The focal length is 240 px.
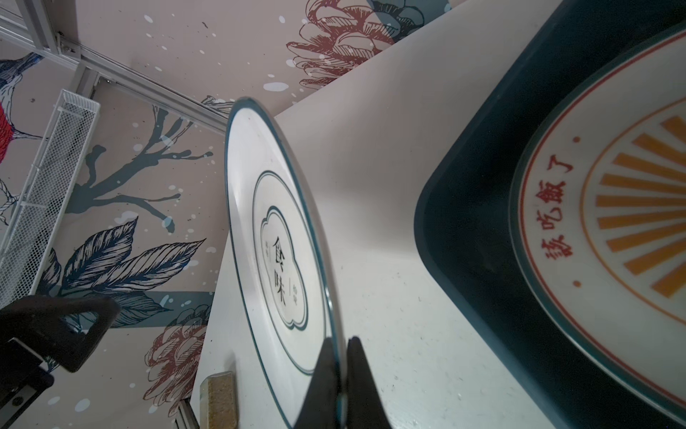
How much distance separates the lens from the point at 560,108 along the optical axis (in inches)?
5.95

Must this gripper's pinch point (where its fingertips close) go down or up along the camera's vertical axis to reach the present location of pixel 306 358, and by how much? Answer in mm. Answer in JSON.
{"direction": "down", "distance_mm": 27}

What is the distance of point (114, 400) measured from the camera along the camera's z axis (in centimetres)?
56.6

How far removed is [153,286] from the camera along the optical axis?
0.620 meters

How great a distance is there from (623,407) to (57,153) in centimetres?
82.4

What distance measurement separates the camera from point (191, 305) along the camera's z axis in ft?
2.223

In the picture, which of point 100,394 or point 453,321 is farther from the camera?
point 100,394

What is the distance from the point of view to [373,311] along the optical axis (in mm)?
284

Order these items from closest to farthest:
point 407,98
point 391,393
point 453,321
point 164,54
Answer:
1. point 453,321
2. point 391,393
3. point 407,98
4. point 164,54

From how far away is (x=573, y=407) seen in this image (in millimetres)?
121

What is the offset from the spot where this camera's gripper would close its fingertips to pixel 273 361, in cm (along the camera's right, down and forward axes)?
(-4.9, 5.3, 8.1)

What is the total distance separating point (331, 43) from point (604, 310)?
1.462 ft

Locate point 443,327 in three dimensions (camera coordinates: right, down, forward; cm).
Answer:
(9.5, 10.2, 22.6)

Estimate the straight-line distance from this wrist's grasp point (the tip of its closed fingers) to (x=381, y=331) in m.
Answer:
0.197

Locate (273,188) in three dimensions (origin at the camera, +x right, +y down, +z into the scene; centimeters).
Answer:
(-4.0, -1.2, 14.0)

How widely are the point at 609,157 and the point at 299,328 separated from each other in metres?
0.200

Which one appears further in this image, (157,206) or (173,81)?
(157,206)

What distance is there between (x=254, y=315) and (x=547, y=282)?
20.4 centimetres

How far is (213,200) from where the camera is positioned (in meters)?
0.718

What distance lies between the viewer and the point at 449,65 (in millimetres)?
279

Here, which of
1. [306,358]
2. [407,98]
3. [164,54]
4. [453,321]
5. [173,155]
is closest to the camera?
[306,358]

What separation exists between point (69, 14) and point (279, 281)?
0.664m

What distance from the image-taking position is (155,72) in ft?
1.856

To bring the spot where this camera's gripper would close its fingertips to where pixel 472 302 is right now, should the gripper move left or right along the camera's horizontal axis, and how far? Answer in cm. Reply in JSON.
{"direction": "right", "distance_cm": 8.4}

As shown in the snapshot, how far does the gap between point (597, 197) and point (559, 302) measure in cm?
6.1

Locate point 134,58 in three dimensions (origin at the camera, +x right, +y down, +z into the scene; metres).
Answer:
(-0.458, -0.314, 0.530)

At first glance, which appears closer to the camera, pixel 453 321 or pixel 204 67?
pixel 453 321
